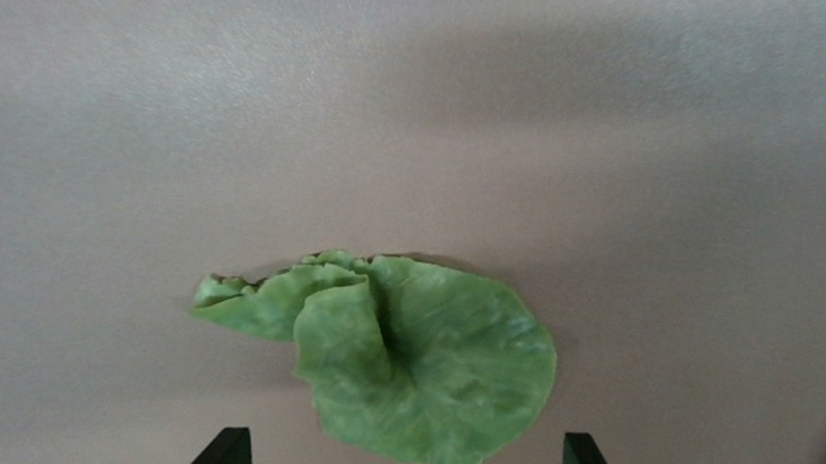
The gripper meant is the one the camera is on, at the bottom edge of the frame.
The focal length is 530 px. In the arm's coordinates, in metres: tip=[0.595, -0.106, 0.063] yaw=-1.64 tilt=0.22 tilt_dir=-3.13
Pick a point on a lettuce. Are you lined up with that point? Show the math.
Lettuce: at (410, 362)
Going straight down, the gripper lands at: (413, 361)
Offset right in the picture ≈ -0.001 m
Offset up in the picture ≈ 0.000 m
Picture right, in the arm's axes = (cos(yaw), sin(yaw)) = (cos(-1.64), sin(-1.64)) = (-0.069, -0.998)
Picture up, in the arm's axes = (-sin(yaw), cos(yaw)) = (0.998, -0.069)
Move = offset right * picture right + offset up * picture up = -0.001 * (-0.069, -0.998) + 0.000 * (0.998, -0.069) = (0.000, 0.001) m
Goal = tip + move = (0.595, -0.106) + (0.000, 0.001) = (0.595, -0.105) m
Length of the move = sqrt(0.000^2 + 0.001^2) = 0.001 m
Lined up (within 0.02 m)? 0.001 < 0.02, so yes
